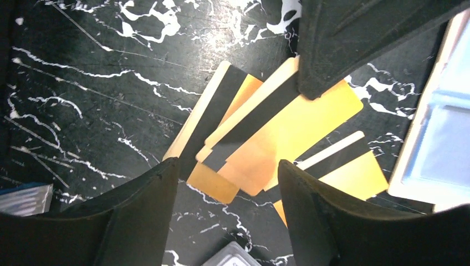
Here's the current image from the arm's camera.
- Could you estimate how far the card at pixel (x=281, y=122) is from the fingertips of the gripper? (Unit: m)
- 0.042 m
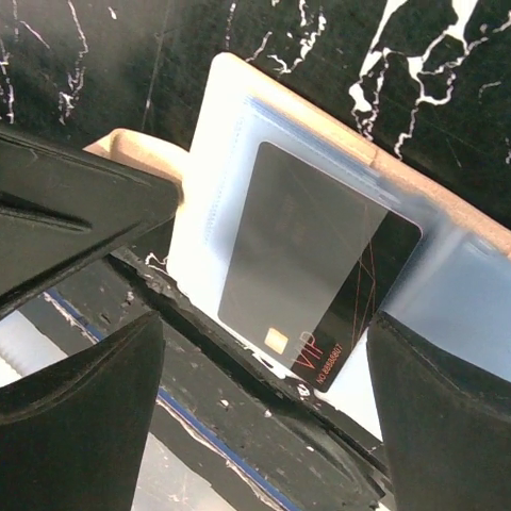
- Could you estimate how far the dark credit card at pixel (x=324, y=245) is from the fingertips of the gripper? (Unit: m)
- 0.031 m
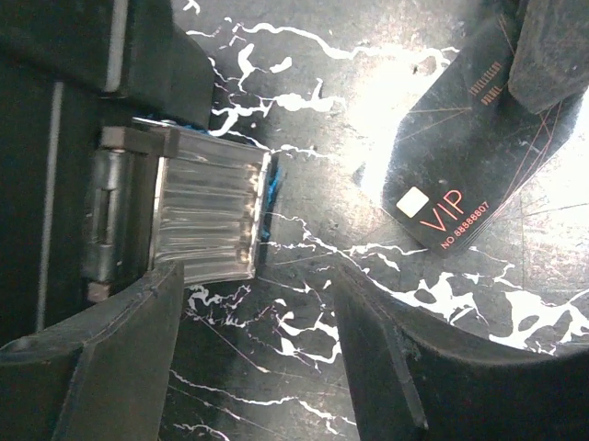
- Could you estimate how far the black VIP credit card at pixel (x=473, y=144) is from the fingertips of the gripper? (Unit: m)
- 0.103 m
